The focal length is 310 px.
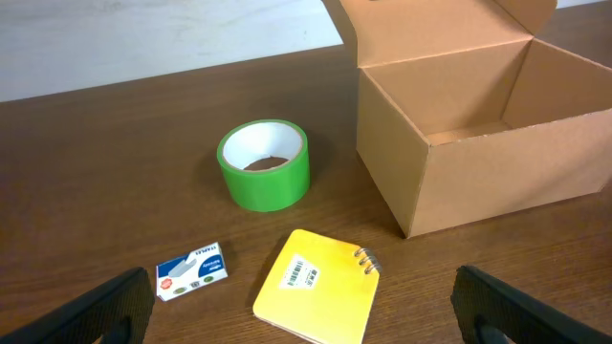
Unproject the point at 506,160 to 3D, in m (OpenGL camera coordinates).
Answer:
(0.145, 0.009, -0.225)

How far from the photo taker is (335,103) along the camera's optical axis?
0.446m

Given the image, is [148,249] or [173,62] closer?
[148,249]

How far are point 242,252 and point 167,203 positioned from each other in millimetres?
111

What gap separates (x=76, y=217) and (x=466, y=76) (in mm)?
437

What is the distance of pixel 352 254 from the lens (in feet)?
0.811

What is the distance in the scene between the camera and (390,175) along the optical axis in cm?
27.4

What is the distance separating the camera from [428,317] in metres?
0.222

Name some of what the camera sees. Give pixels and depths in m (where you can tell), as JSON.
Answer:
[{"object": "yellow spiral notepad", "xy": [320, 286], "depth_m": 0.230}, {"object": "green tape roll", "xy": [265, 164]}]

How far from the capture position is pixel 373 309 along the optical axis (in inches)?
9.05

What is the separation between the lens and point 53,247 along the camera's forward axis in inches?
11.61

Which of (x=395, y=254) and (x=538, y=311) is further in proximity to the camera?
(x=395, y=254)

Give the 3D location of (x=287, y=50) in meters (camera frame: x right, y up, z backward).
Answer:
(-0.038, 0.233, -0.589)

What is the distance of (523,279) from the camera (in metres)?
0.236

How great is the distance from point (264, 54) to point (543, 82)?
442mm

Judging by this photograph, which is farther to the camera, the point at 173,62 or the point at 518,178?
the point at 173,62

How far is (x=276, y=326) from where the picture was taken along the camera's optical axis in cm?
22.0

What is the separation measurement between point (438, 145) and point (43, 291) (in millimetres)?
337
